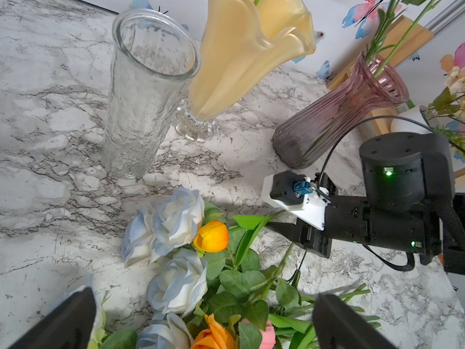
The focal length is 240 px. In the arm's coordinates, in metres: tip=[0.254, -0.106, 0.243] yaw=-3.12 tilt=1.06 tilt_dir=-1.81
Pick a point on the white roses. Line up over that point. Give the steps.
White roses: at (176, 217)
Going straight down, the gripper lands at: (121, 314)
Error right in the picture ≈ 0.030 m
Error up in the picture ≈ 0.081 m
Picture right, in the arm's axes = (cos(yaw), sin(yaw)) = (cos(-3.12), sin(-3.12)) = (-1.000, -0.022)
Picture up, in the arm's axes = (-sin(yaw), cos(yaw)) = (0.022, -1.000)
Move = error right × picture right + error up × picture up = 0.030 × (-1.000, -0.022) + 0.081 × (0.022, -1.000) = (-0.028, -0.082) m
Goal = tip + move = (0.254, -0.106) + (-0.028, -0.082) = (0.226, -0.188) m
Length of the move = √((-0.028)² + (-0.082)²) = 0.087 m
Lined up already (within 0.02 m)? 0.087 ≥ 0.02, so no
